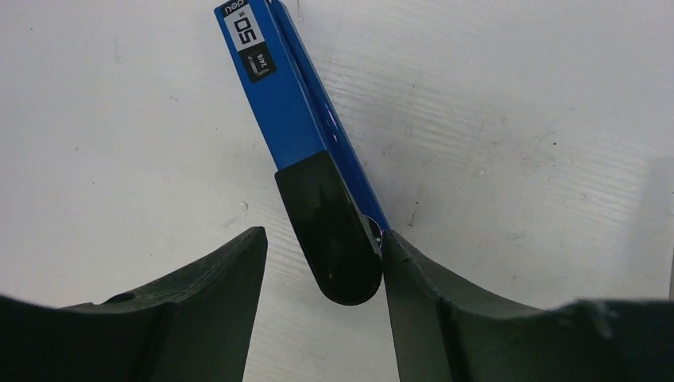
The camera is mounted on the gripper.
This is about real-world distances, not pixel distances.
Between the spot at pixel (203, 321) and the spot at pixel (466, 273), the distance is 0.16 m.
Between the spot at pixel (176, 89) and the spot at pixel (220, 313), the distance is 0.15 m.
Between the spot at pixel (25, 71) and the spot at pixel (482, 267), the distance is 0.29 m.
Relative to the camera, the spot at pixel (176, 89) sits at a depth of 0.20 m.
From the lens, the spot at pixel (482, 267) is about 0.20 m away.
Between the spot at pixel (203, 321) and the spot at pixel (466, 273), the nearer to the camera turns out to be the spot at pixel (203, 321).
